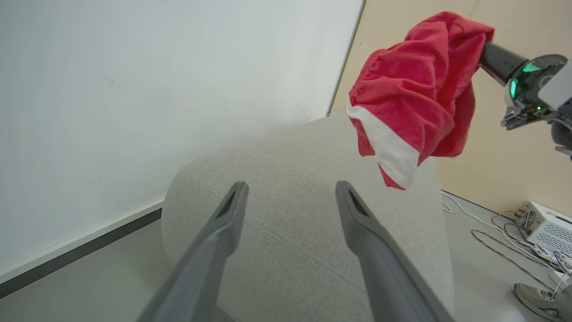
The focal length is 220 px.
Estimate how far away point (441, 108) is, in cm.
20.3
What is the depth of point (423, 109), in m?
0.204
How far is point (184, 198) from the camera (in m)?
0.411
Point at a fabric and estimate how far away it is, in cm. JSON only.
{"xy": [412, 96], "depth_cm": 20.3}
